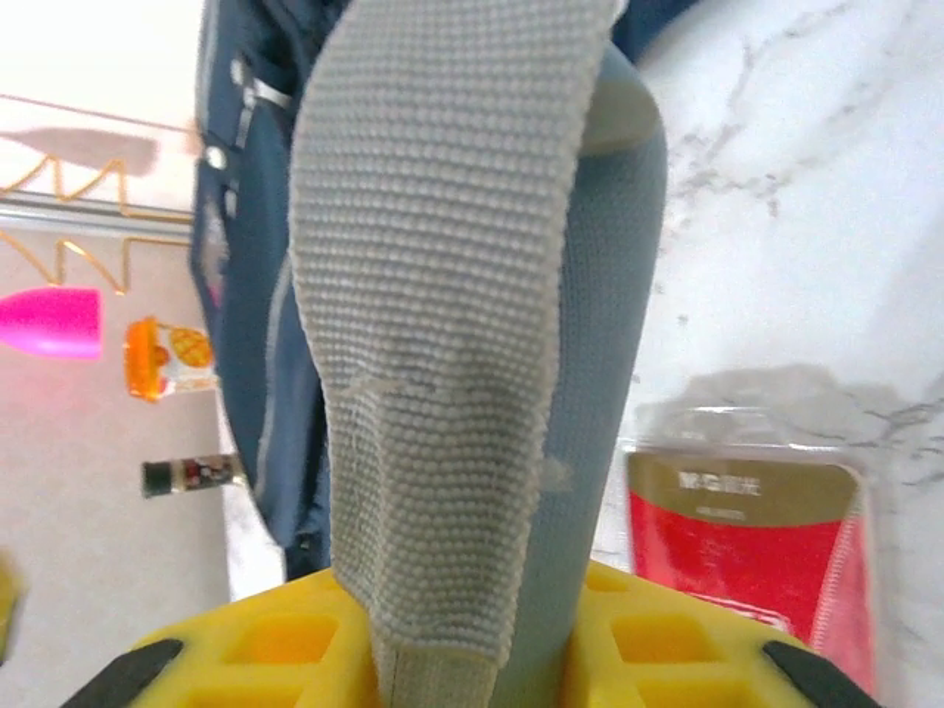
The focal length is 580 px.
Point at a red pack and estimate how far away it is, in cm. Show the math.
Position in the image: (761, 539)
Endpoints: (635, 563), (872, 579)
Size in pixels = sqrt((872 - 635)^2 + (579 - 563)^2) = 238 px
True size ≈ 7.5 cm
Distance = focal length * true size / size in pixels = 580 * 7.5 / 238 = 18.3 cm
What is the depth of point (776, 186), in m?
0.17
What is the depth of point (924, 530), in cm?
14.1
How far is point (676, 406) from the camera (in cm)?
19.8
